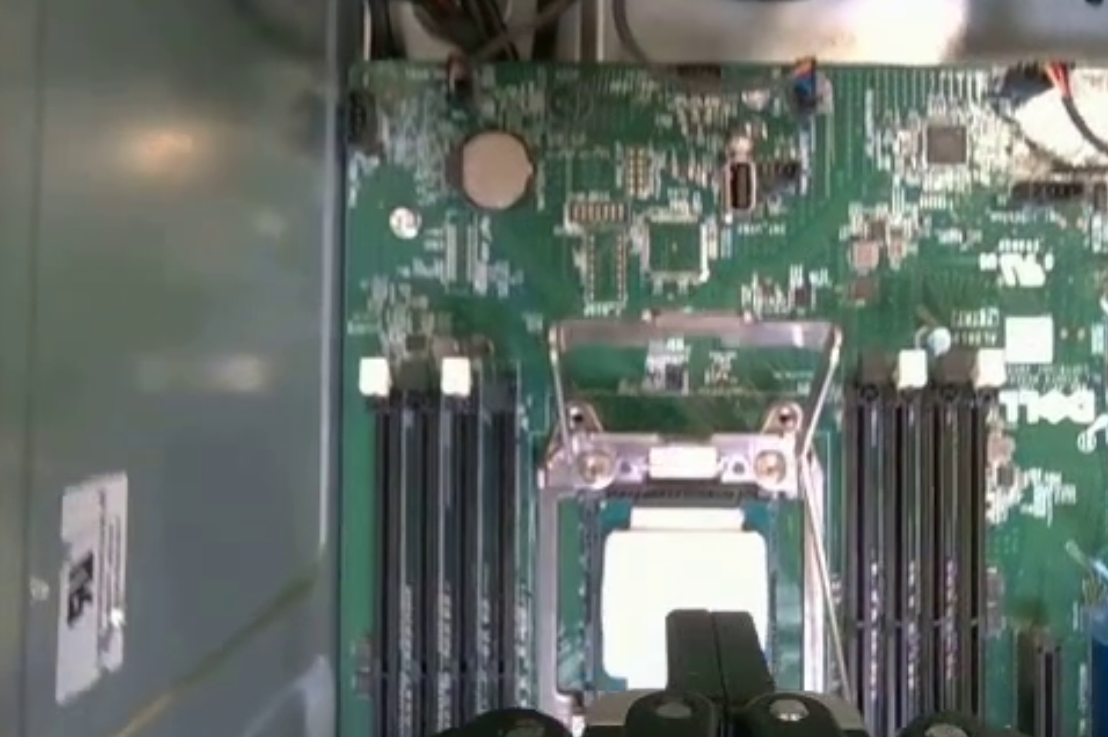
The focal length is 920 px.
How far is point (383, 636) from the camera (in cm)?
24.1
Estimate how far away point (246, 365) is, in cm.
19.1
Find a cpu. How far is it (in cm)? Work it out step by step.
Pixel: (668, 578)
Edges: (601, 608), (768, 608)
Size in the image = 768 - 601 = 167 px
Physical size ≈ 4.4 cm
Depth = focal length · physical size / size in the image = 920 · 4.4 / 167 = 24.2 cm
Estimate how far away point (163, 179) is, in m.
0.157
